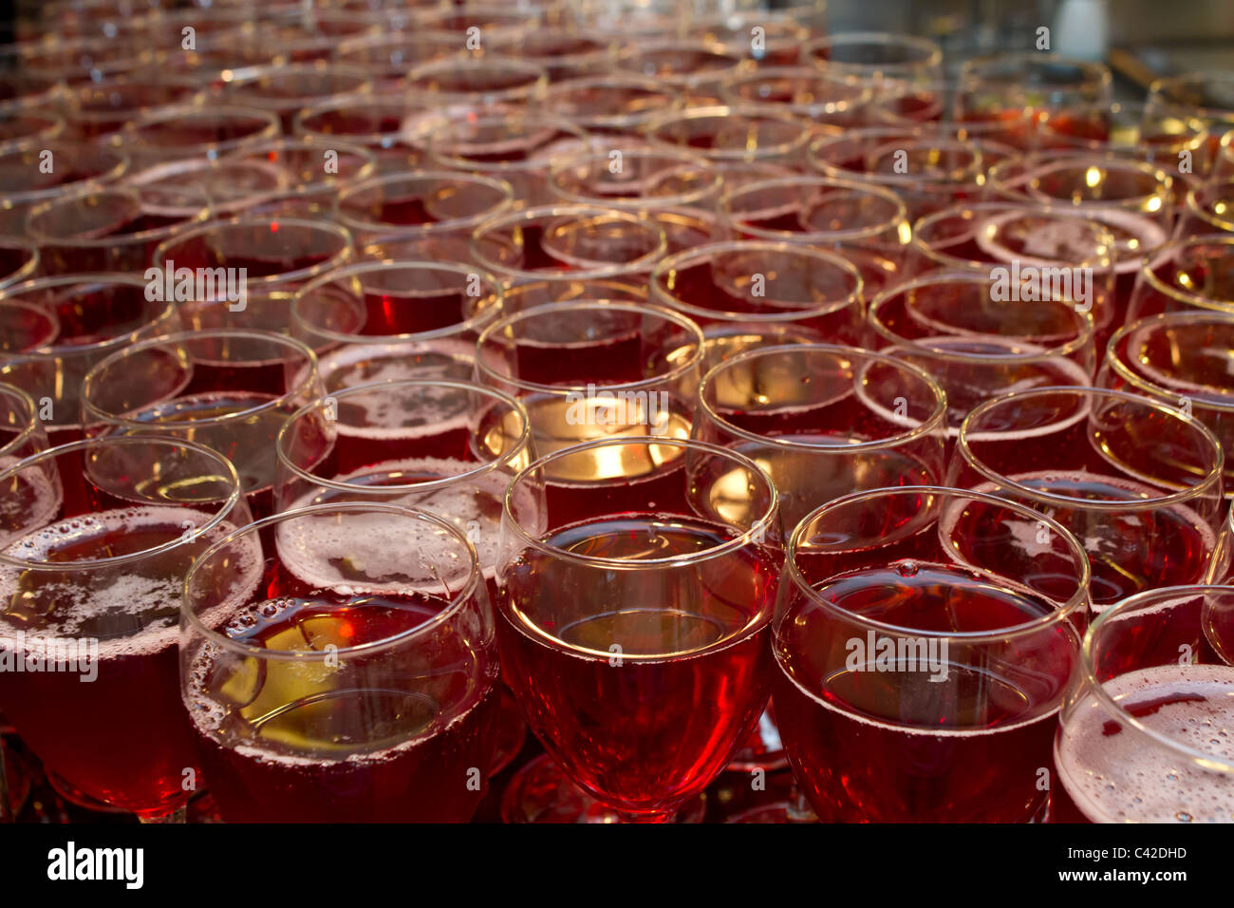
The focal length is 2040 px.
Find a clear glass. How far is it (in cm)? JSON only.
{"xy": [340, 668], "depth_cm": 46.3}
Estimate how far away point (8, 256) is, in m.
0.771
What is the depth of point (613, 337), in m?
0.639
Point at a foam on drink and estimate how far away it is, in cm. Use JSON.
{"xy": [447, 500], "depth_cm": 53.2}
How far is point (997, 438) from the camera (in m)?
0.566
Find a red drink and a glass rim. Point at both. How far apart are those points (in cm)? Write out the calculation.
Red drink: pixel (327, 743), depth ≈ 47.0 cm
Glass rim: pixel (944, 633), depth ≈ 44.6 cm
Gap in the image plane ≈ 14.1 cm
Depth gap = 47.0 - 44.6 = 2.4 cm
Straight-line distance = √(gap in the image plane² + depth gap²) = √(14.1² + 2.4²) = 14.3 cm
